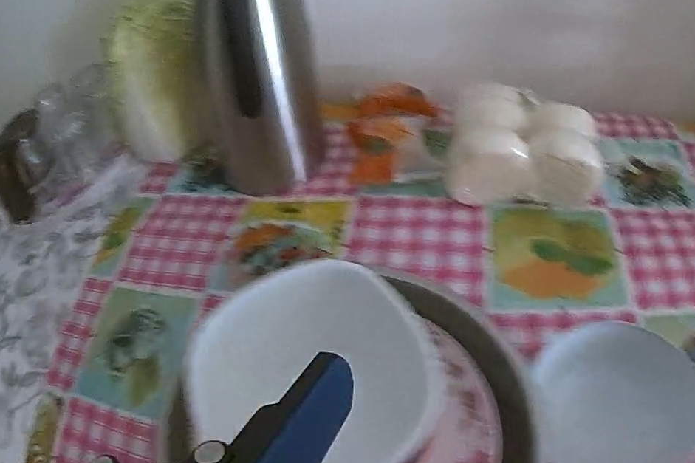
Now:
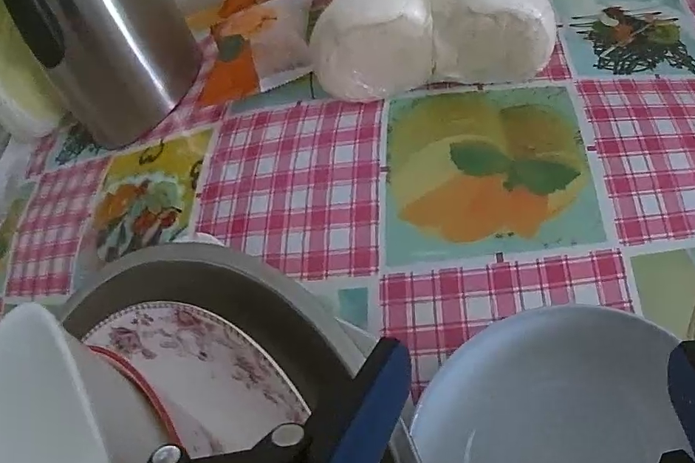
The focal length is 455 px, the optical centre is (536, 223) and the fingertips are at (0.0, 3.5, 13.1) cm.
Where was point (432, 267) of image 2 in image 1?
[521, 311]
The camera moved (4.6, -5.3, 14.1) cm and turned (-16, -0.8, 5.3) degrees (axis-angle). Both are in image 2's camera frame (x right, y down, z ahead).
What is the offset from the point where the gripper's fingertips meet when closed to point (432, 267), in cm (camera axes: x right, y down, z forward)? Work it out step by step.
Match in image 1: (521, 311)
Lens distortion: small
Without the rotation = (521, 311) rotated by (16, 0.8, -5.3) degrees = (530, 184)
Parallax in x = 530 - 432 = 98 px
Pixels from centre = 530 - 536 = -6 px
Depth = (focal length × move right - pixels from centre × move ahead) / parallax = (455 × 4.6 - (-6) × 14.1) / 98 = (2093 - (-84.6)) / 98 = 2177.6 / 98 = 22.2 cm
Right of the camera ≈ -5.2 cm
Down from the camera ≈ 2.2 cm
From the fingertips = (right, down, depth) - fingertips = (-5.2, 2.2, 22.2) - (0.0, 3.5, 13.1) = (-5.2, -1.3, 9.1) cm
Between the fingers? no
